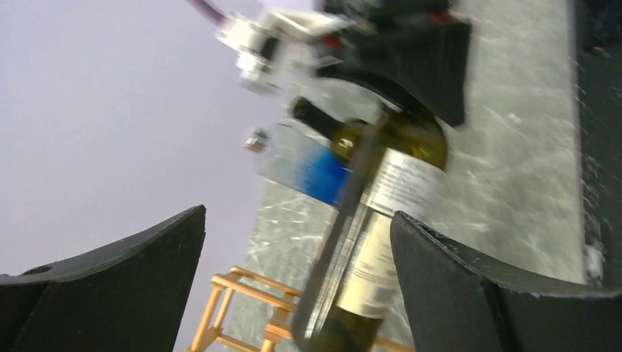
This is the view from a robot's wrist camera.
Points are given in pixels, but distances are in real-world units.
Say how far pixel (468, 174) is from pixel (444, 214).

2.9 inches

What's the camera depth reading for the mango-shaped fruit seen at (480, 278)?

Not found

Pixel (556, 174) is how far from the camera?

16.6 inches

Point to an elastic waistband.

No elastic waistband in view

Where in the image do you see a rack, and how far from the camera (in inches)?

(241, 308), 31.1 inches

